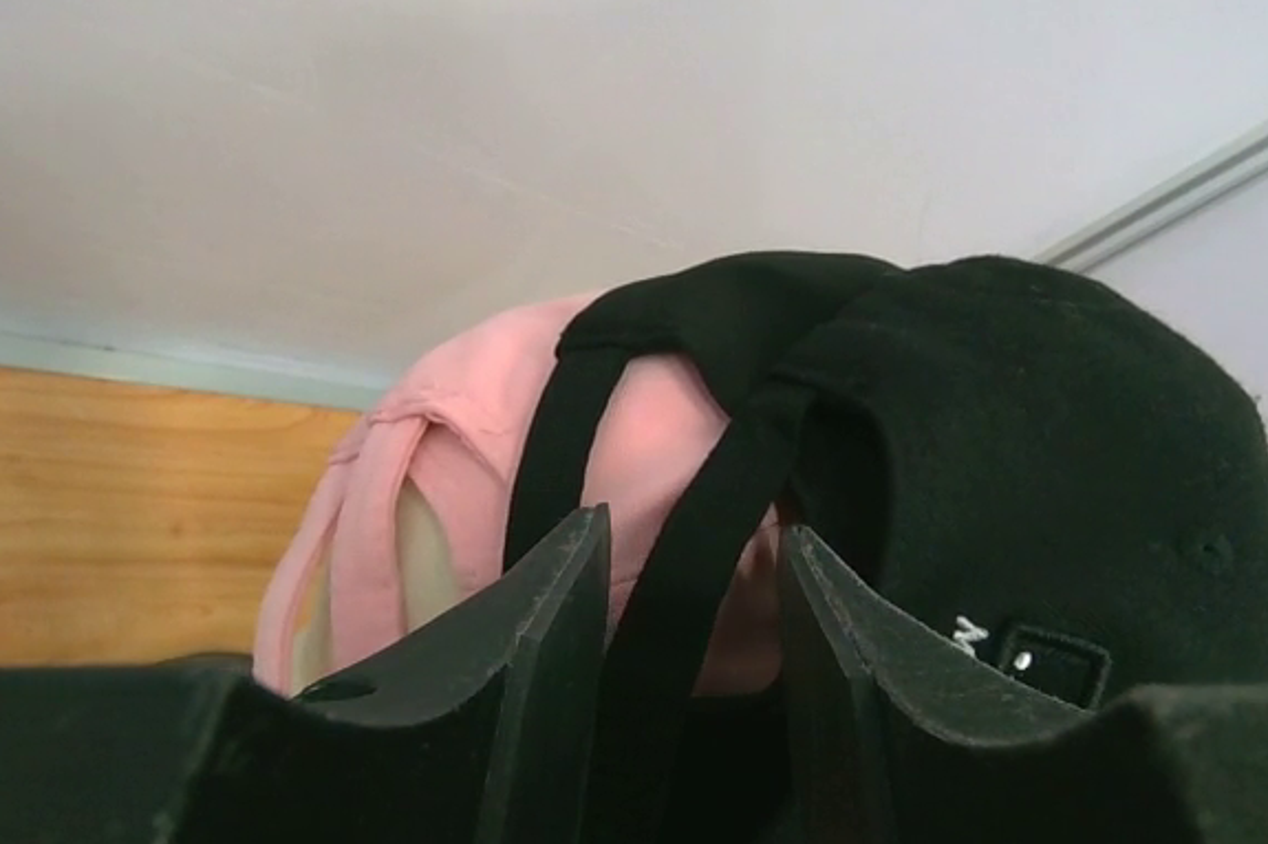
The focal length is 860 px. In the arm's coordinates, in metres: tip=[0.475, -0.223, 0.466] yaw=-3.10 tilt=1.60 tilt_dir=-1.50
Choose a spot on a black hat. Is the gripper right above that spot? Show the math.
Black hat: at (1026, 463)
Where the gripper would land: (670, 547)
Offset right in the image ≈ 0.040 m
Offset up in the image ≈ 0.012 m
Image right, in the arm's axes = (cos(yaw), sin(yaw)) = (cos(-3.10), sin(-3.10)) = (-0.999, -0.042)
Image up, in the arm's axes = (-sin(yaw), cos(yaw)) = (0.042, -0.999)
Move = offset right × image right + offset up × image up = 0.040 × (-0.999, -0.042) + 0.012 × (0.042, -0.999) = (-0.039, -0.014) m
Target = tip + move = (0.475, -0.223) + (-0.039, -0.014) = (0.436, -0.237) m
Length of the move = √((-0.039)² + (-0.014)²) = 0.041 m
Lined up (within 0.02 m)? 0.041 ≥ 0.02, so no
